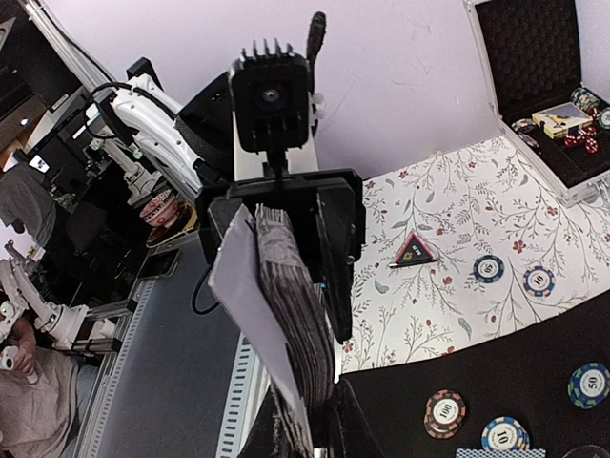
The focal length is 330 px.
What's the camera depth reading for the open case at (534, 57)? I need it in centimeters.
Around 38.8 cm.
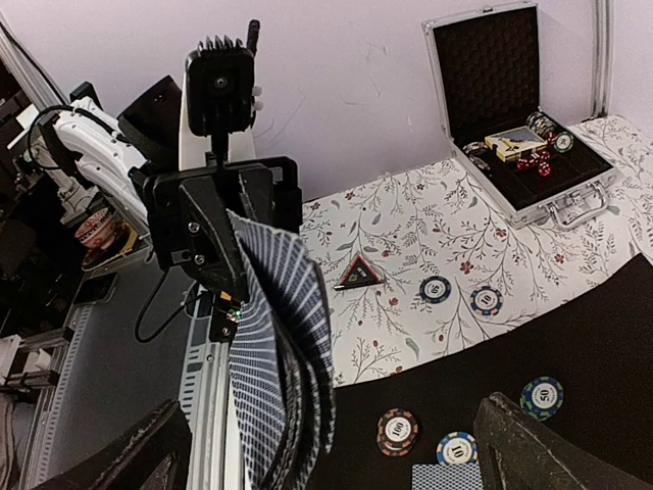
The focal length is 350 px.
What's the camera depth reading for the triangle marker at (357, 274)? I need it in centimeters.
Around 47.2 cm.
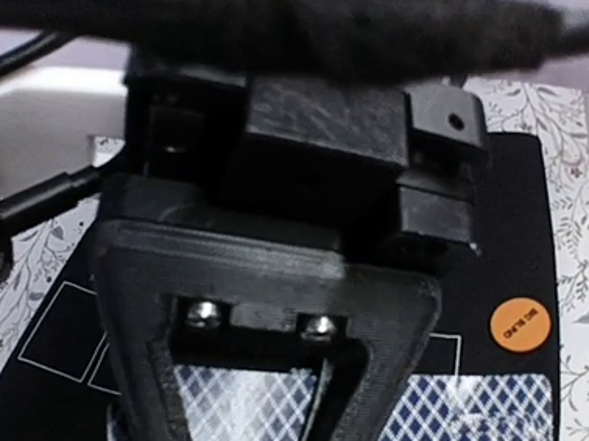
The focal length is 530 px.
What's the camera depth reading for the spot at pixel (477, 404)? I need it in centimeters.
Around 10.5 cm.
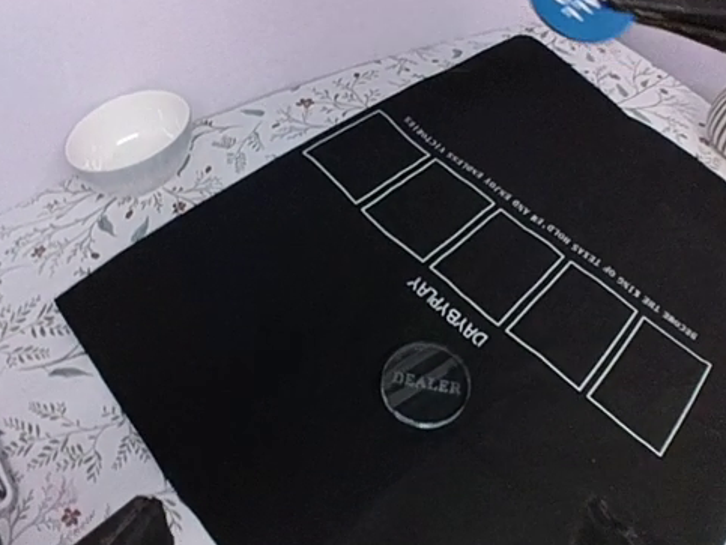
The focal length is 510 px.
What's the camera depth reading for the spot at pixel (657, 443)? I need it in centimeters.
Around 30.6 cm.
